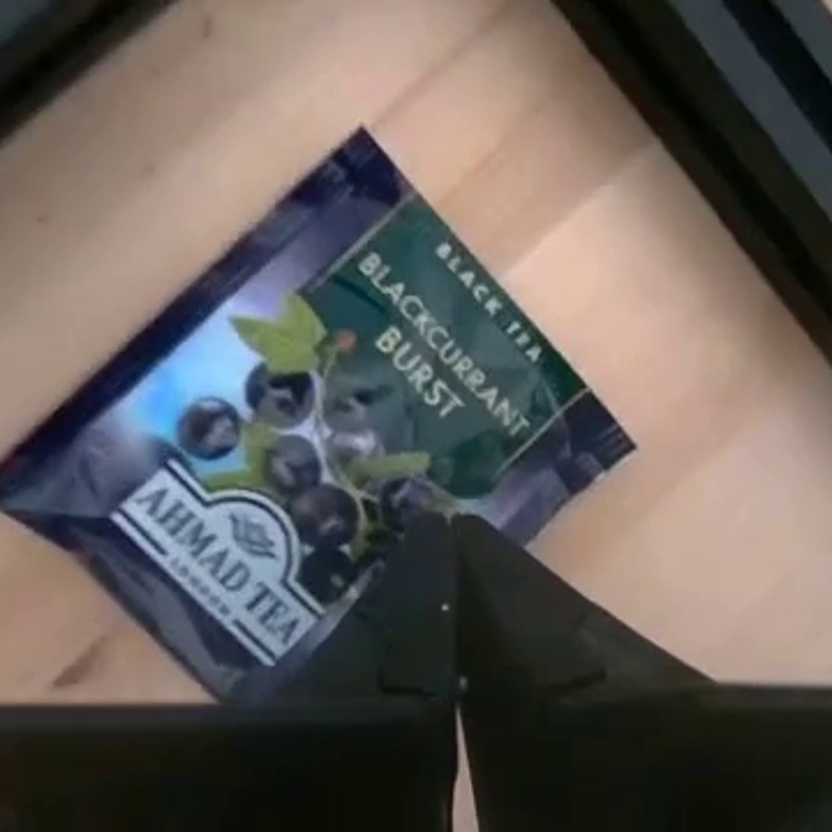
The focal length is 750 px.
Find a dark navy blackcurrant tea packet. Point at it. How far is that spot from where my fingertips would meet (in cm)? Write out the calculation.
Where the fingertips would meet: at (452, 548), depth ≈ 10.9 cm
Dark navy blackcurrant tea packet: at (343, 396), depth ≈ 11.2 cm
Ahead = object depth − fingertip depth = 11.2 − 10.9 = 0.3 cm
Right of the fingertips ≈ -1.6 cm
Down from the fingertips ≈ -2.2 cm
Total distance = √(ahead² + right² + down²) = √(0.3² + (-1.6)² + (-2.2)²) = 2.7 cm
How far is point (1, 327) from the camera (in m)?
0.11
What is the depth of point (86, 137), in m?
0.11
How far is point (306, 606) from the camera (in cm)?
11.2
